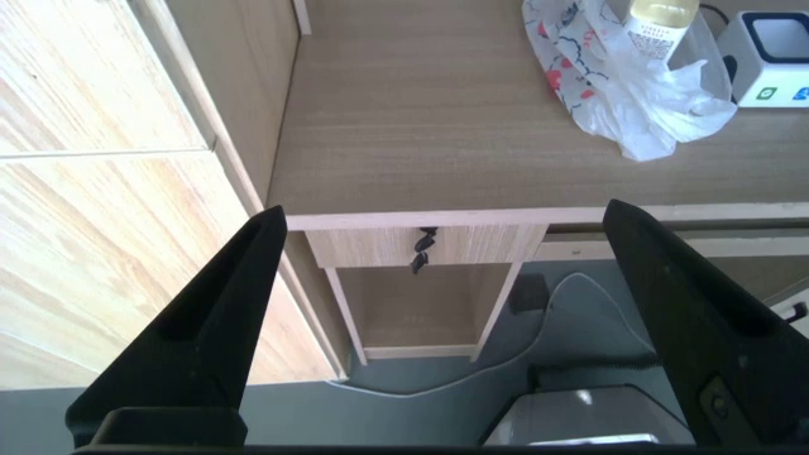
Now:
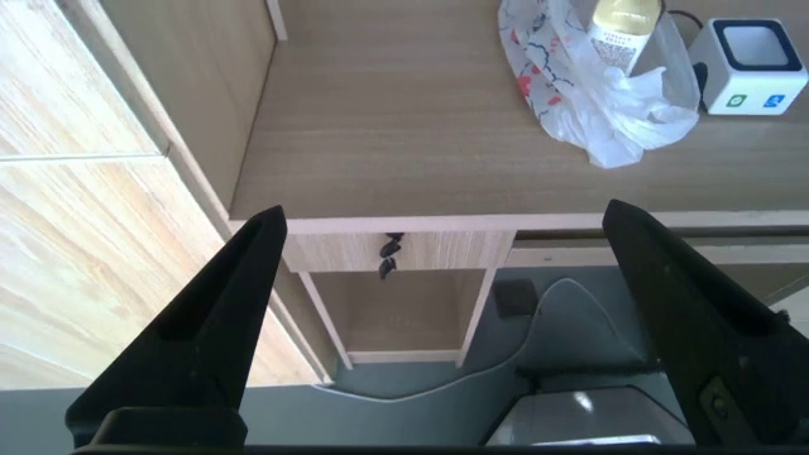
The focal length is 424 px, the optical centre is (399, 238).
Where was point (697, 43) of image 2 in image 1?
[725, 36]
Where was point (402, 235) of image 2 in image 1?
[436, 230]
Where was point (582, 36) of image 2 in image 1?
[618, 28]
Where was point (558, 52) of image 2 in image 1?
[592, 45]
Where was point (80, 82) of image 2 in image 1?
[137, 76]
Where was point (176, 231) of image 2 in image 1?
[213, 227]
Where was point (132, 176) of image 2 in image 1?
[176, 171]
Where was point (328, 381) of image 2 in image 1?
[343, 376]
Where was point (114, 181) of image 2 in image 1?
[157, 176]
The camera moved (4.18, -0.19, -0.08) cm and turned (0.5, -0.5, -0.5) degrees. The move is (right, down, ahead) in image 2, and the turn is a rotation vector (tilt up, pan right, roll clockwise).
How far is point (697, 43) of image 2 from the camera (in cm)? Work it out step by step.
In image 1: (725, 36)
Lens distortion: small
With the camera's turn undone = (725, 36) rotated by (-0.5, 0.5, 0.5) degrees = (731, 42)
Parallax in x = 731 - 697 = 34 px
Pixels from centre = 731 - 399 = 332 px
Depth = (focal length * move right - pixels from centre * move ahead) / parallax = (424 * 4.18 - 332 * (-0.08)) / 34 = (1772.32 - (-26.56)) / 34 = 1798.88 / 34 = 52.9 cm
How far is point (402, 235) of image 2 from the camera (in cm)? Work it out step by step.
In image 1: (436, 230)
Lens distortion: small
With the camera's turn undone = (436, 230) rotated by (-0.5, 0.5, 0.5) degrees = (440, 234)
Parallax in x = 440 - 402 = 38 px
Pixels from centre = 440 - 399 = 41 px
Depth = (focal length * move right - pixels from centre * move ahead) / parallax = (424 * 4.18 - 41 * (-0.08)) / 38 = (1772.32 - (-3.28)) / 38 = 1775.6 / 38 = 46.7 cm
